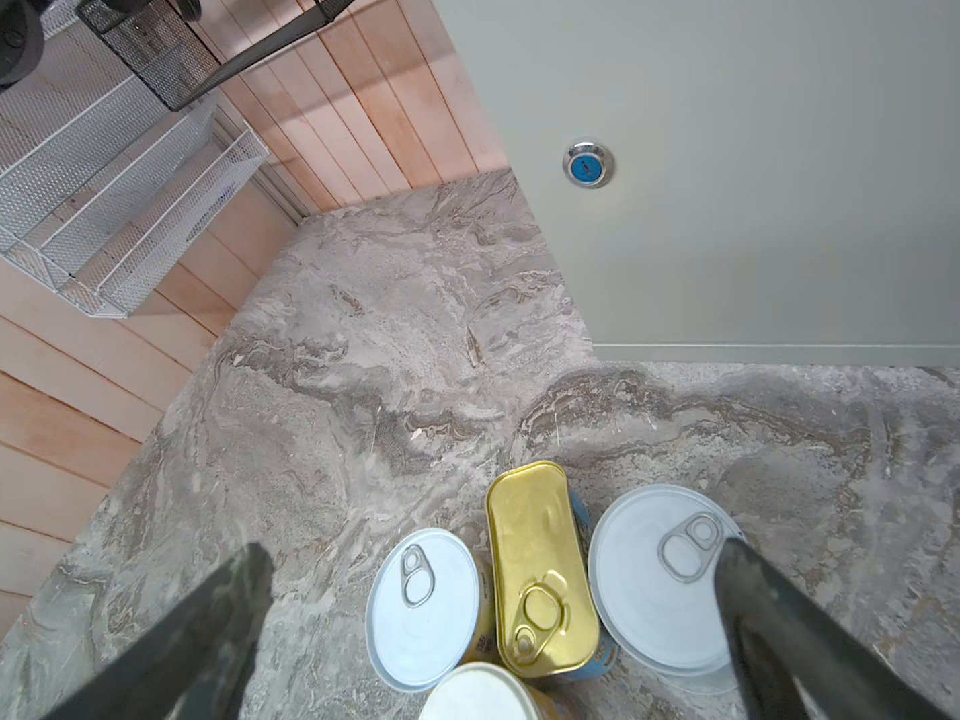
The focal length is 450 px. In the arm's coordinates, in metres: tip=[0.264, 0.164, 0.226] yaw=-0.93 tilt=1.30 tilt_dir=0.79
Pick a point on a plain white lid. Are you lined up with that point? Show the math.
Plain white lid: at (660, 614)
Where the gripper would land, going straight down: (650, 679)
Gap right in the picture ≈ 0.010 m
Gap up in the picture ≈ 0.021 m
Picture right, in the arm's axes = (cos(yaw), sin(yaw)) = (cos(-0.93), sin(-0.93)) = (0.598, -0.802)
Picture up, in the arm's axes = (-sin(yaw), cos(yaw)) = (0.802, 0.598)
Move = gap right × picture right + gap up × picture up = 0.010 × (0.598, -0.802) + 0.021 × (0.802, 0.598) = (0.023, 0.005) m
Target = tip + move = (0.264, 0.164) + (0.023, 0.005) = (0.287, 0.169) m
Length of the move = √(0.023² + 0.005²) = 0.024 m
Lined up (within 0.02 m)? 0.024 ≥ 0.02, so no
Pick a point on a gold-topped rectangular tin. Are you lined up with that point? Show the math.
Gold-topped rectangular tin: at (548, 620)
Where the gripper would land, going straight down: (650, 679)
Gap right in the picture ≈ -0.048 m
Gap up in the picture ≈ 0.028 m
Picture right, in the arm's axes = (cos(yaw), sin(yaw)) = (cos(-0.93), sin(-0.93)) = (0.598, -0.802)
Picture up, in the arm's axes = (-sin(yaw), cos(yaw)) = (0.802, 0.598)
Move = gap right × picture right + gap up × picture up = -0.048 × (0.598, -0.802) + 0.028 × (0.802, 0.598) = (-0.006, 0.055) m
Target = tip + move = (0.264, 0.164) + (-0.006, 0.055) = (0.258, 0.219) m
Length of the move = √((-0.006)² + 0.055²) = 0.055 m
Lined up (within 0.02 m)? 0.055 ≥ 0.02, so no
